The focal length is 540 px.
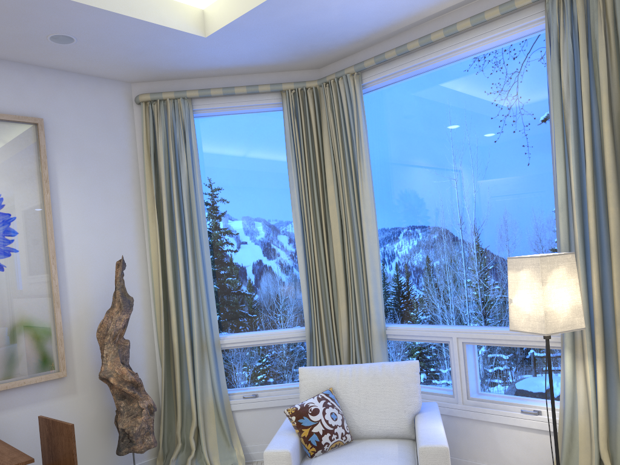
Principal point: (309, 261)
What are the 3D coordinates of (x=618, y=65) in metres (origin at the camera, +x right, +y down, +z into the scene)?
(1.30, -0.82, 2.25)

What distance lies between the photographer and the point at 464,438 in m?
2.93

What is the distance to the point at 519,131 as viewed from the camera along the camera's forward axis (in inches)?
106

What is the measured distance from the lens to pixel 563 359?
2.52 meters

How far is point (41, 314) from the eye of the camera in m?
2.97

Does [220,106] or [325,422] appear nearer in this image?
[325,422]

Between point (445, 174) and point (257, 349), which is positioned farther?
point (257, 349)

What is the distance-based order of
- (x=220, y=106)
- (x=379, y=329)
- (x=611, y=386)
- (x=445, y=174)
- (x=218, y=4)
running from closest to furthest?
(x=611, y=386) < (x=218, y=4) < (x=445, y=174) < (x=379, y=329) < (x=220, y=106)

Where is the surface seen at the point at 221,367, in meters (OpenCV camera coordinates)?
(-0.57, 0.69, 3.46)

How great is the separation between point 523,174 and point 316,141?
1311 mm

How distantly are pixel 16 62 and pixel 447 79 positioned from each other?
7.82 feet

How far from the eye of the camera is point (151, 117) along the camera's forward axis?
3.39m

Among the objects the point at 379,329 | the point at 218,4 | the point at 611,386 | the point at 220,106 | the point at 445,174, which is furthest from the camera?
the point at 220,106

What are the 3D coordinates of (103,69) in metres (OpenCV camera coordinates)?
(-1.22, -1.14, 3.18)

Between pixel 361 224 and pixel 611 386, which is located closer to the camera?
pixel 611 386

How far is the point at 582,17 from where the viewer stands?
231cm

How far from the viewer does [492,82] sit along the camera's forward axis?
277cm

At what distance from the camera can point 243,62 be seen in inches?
129

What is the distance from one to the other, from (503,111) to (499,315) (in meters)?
1.06

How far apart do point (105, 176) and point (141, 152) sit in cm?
30

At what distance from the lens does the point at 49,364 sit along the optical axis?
2.98 meters

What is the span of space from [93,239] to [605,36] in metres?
2.83

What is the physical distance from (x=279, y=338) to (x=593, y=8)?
2.44 meters
